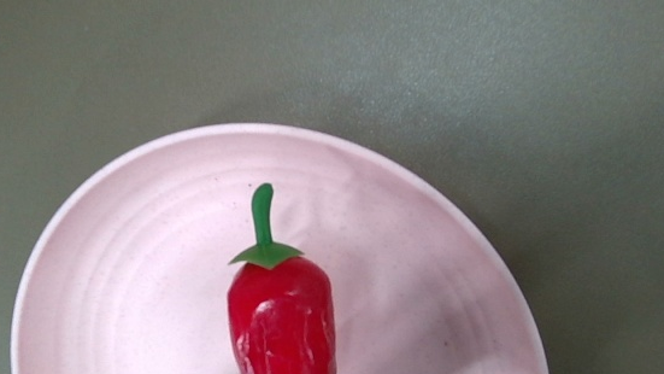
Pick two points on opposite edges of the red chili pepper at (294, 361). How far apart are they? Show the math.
True span ≈ 2.6 cm
Opposite edges: (239, 367), (335, 358)
Apparent span = √((335 − 239)² + (367 − 358)²) = 96 px
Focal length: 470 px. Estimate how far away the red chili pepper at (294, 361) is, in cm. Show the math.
Depth = focal length × true span ÷ apparent span = 470 × 2.6 ÷ 96 = 12.7 cm
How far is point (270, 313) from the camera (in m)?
0.121
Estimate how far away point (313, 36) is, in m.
0.161
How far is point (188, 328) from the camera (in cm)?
18.5
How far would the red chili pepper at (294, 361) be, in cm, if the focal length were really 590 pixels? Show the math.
Depth = focal length × true span ÷ apparent span = 590 × 2.6 ÷ 96 = 16.0 cm
